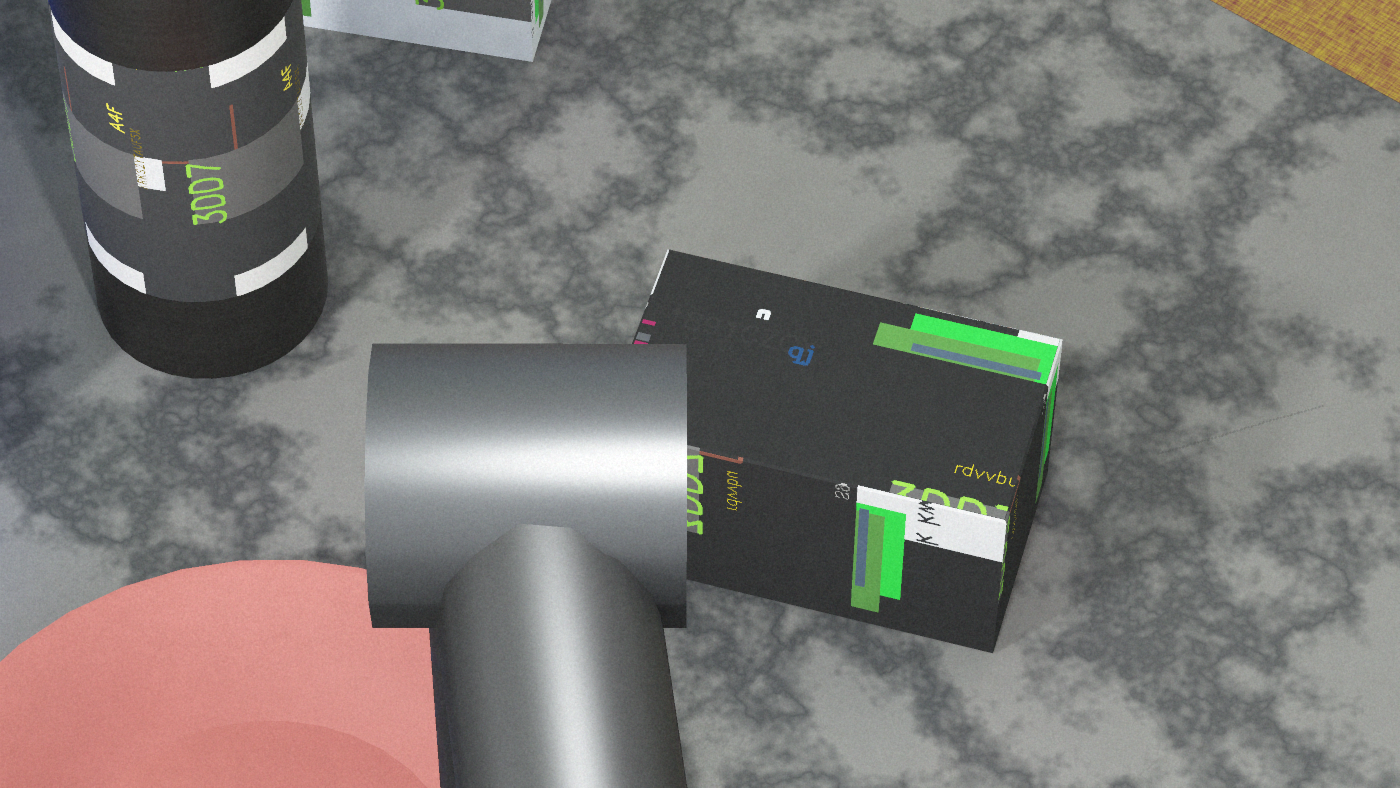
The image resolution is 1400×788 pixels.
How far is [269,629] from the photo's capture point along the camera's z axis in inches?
54.05

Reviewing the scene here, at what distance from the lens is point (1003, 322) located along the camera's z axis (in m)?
1.47

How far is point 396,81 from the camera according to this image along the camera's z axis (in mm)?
1529

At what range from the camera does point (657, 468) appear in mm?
890

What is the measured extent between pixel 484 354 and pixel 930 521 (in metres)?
0.45

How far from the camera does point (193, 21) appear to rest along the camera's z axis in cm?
131.6

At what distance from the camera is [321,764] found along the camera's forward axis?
135.7cm

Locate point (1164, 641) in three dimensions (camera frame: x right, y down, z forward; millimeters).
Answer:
(144, 77, 1391)

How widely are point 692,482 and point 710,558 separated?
0.04 metres

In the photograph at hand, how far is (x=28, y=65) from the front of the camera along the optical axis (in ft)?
5.03

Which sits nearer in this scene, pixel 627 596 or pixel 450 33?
pixel 627 596

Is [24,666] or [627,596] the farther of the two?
[24,666]

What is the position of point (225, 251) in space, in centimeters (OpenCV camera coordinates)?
(-14.8, -4.5, 140.2)

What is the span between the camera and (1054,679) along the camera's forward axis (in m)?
1.38

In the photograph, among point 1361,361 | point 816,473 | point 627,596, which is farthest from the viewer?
point 1361,361

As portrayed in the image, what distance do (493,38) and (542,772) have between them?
2.258ft
